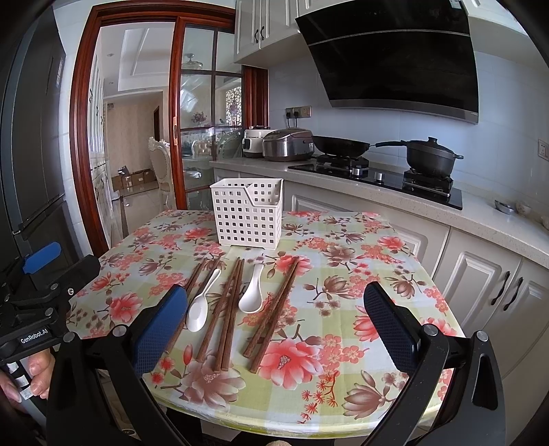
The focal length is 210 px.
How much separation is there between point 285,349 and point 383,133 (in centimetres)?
124.0

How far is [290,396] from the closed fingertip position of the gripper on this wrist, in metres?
0.165

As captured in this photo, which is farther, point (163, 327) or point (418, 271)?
point (418, 271)

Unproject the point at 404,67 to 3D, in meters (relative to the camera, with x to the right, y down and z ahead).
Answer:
(0.612, -0.758, 0.650)

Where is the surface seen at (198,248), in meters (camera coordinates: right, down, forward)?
(-0.187, 0.053, 0.490)

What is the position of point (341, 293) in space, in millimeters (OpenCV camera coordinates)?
(113, 116, 344)

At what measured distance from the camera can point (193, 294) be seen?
13.45 inches

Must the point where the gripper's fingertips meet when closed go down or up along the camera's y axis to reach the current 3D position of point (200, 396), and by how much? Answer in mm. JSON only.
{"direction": "down", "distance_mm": 160}

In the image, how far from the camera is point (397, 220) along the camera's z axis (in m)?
0.620

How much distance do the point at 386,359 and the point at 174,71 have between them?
1866 millimetres

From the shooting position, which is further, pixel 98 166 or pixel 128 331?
pixel 98 166

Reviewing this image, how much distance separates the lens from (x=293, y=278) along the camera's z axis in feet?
1.267

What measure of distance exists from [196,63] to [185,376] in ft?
6.321

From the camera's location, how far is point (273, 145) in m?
1.254

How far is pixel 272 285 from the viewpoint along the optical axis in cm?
37.1

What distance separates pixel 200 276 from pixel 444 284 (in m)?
0.730

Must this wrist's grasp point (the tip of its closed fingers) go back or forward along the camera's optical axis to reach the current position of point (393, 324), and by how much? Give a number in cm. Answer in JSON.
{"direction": "back", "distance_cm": 5.4}

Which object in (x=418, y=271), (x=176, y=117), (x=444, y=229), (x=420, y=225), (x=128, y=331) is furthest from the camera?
(x=176, y=117)

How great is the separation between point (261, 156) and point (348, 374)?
1.508 m

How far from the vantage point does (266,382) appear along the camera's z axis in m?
0.201

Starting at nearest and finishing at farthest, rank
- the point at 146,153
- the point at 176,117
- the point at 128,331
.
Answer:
the point at 128,331 < the point at 176,117 < the point at 146,153

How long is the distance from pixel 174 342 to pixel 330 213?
0.593 metres

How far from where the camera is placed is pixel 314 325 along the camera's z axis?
0.284 meters

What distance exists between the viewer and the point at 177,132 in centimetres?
135.4

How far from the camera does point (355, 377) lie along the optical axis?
19.8cm

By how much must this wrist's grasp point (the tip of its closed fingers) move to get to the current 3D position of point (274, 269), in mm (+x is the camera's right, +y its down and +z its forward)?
(-4, 48, 288)

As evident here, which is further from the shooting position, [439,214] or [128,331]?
[439,214]
